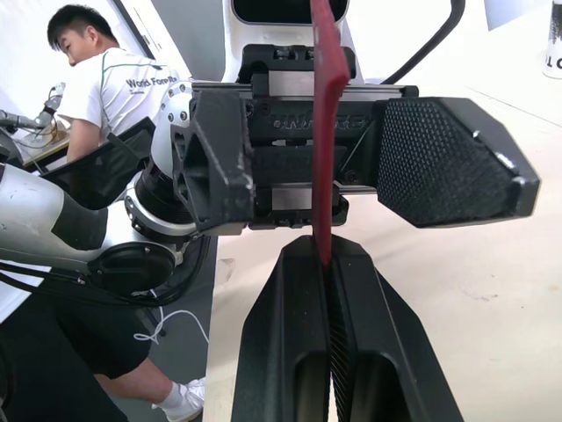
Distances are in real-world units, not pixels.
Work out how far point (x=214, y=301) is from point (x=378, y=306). ~12.8 inches
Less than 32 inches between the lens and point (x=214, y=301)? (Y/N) Y.
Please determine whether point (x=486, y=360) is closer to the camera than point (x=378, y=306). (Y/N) N.
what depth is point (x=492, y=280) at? Estimated at 10.4 inches.
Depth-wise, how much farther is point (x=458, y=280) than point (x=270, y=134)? by 6.5 inches
